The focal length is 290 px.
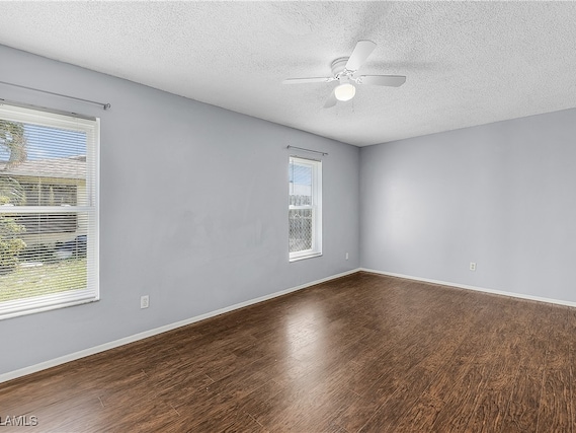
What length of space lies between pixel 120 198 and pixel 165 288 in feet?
3.35

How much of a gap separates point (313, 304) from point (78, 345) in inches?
99.2

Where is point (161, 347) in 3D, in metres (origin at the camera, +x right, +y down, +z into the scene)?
(-1.17, 1.21, 2.70)

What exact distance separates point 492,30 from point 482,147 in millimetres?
2778

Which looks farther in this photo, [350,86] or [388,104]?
[388,104]

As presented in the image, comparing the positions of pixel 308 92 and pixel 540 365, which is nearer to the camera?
pixel 540 365

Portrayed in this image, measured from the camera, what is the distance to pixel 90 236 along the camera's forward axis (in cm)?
260

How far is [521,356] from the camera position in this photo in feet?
8.07

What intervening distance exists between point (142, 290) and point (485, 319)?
3757 millimetres

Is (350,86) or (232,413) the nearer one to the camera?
(232,413)

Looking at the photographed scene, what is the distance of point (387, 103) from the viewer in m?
3.43

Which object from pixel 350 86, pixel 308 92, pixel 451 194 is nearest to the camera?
pixel 350 86

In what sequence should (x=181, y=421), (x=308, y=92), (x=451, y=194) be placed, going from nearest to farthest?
(x=181, y=421)
(x=308, y=92)
(x=451, y=194)

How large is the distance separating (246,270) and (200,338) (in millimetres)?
1099

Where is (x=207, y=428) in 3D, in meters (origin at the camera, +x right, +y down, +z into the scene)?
(-0.47, 1.24, 1.69)

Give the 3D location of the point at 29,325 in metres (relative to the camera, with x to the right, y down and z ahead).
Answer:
(-2.00, 0.84, 2.27)

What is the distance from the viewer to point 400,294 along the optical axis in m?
4.26

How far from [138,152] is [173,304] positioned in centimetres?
161

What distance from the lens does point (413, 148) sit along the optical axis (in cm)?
506

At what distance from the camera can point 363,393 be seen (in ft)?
6.53

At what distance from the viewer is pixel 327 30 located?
6.59ft

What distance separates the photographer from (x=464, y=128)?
4.48m

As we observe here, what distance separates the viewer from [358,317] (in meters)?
3.37
